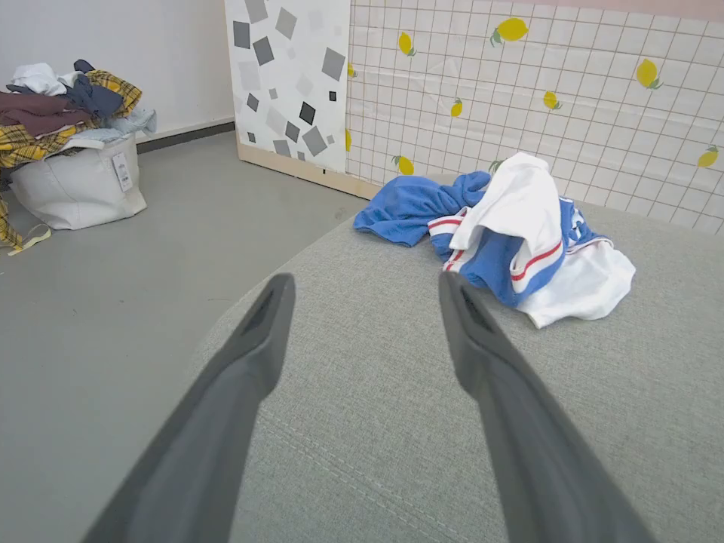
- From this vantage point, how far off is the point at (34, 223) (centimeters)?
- About 107.8 centimeters.
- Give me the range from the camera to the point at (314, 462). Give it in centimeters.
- Close to 22.0 centimeters.
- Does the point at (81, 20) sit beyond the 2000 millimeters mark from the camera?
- No.
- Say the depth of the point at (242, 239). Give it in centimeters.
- Maybe 107.8 centimeters.
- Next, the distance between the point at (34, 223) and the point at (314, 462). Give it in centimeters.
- Close to 133.6 centimeters.
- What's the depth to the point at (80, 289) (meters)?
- I'd say 0.864 meters.
